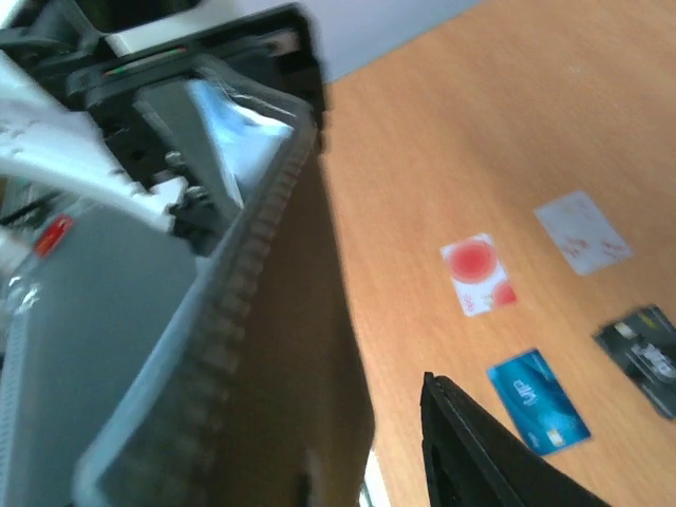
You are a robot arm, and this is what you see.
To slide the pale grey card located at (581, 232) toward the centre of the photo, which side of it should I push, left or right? right
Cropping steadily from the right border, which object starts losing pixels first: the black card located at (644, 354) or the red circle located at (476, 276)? the black card
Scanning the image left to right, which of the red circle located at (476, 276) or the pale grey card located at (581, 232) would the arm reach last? the pale grey card
